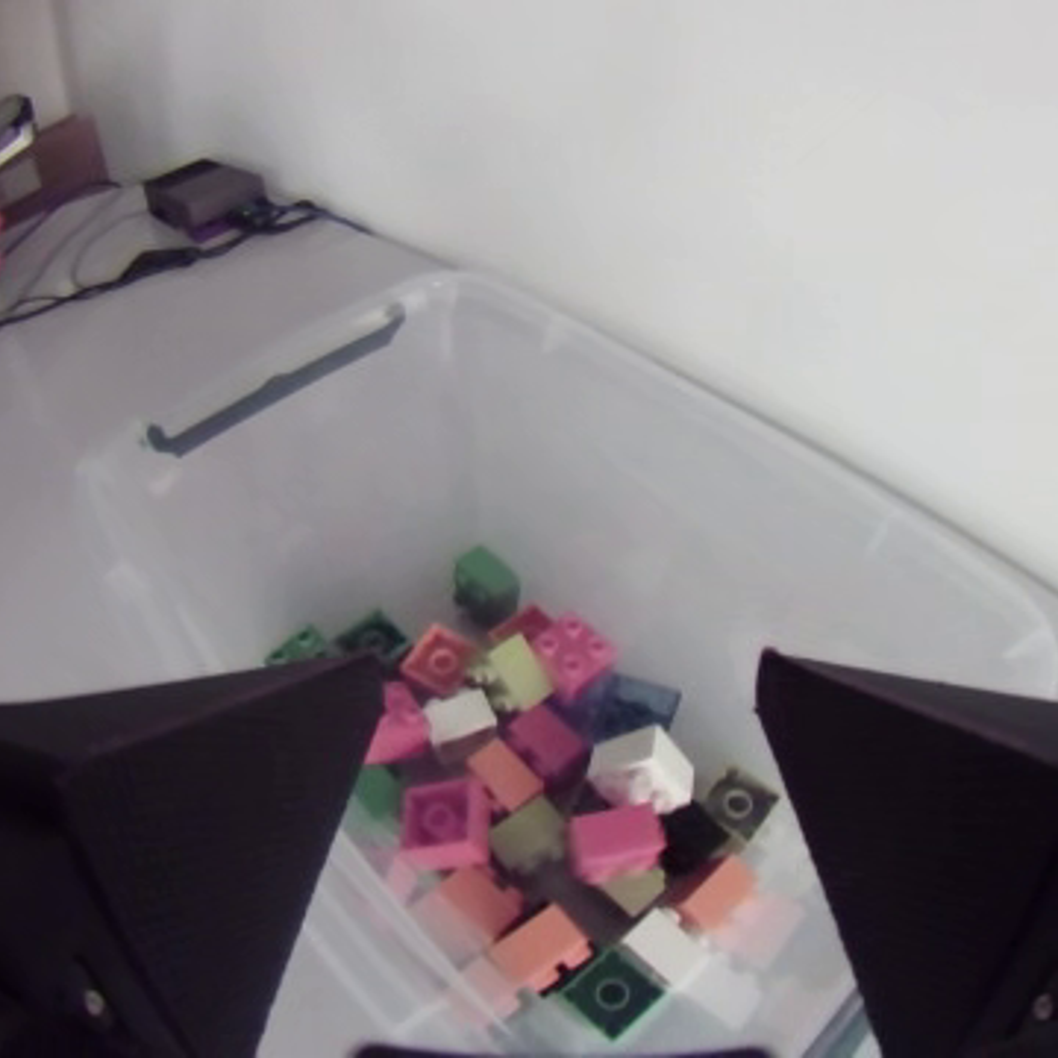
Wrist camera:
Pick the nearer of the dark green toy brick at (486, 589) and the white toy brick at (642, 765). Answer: the white toy brick
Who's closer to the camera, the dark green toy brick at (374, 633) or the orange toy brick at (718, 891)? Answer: the orange toy brick
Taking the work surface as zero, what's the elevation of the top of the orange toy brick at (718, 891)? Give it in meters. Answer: 0.038 metres
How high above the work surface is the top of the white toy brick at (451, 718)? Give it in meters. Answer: 0.035 metres
